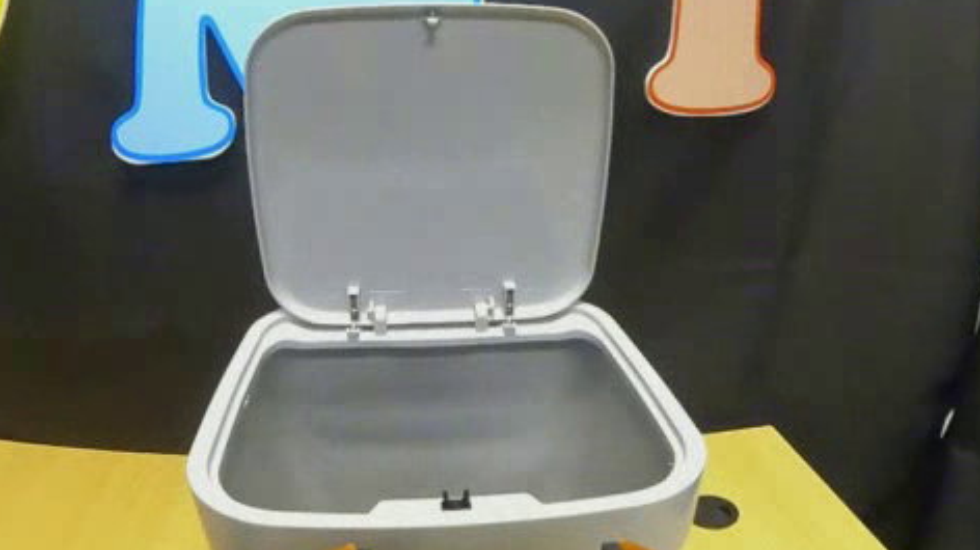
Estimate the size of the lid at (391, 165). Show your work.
Real span: about 18.5 cm
Endpoints: (248, 165), (605, 165)
Span in pixels = 605 - 248 = 357 px
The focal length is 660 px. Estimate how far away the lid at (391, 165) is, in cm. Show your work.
Distance from the camera = focal length * real span / span in pixels = 660 * 18.5 / 357 = 34.2 cm
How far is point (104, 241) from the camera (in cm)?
53.0
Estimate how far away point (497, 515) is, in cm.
21.1
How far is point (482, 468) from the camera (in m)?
0.42
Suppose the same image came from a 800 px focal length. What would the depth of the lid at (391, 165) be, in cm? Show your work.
Distance from the camera = focal length * real span / span in pixels = 800 * 18.5 / 357 = 41.5 cm
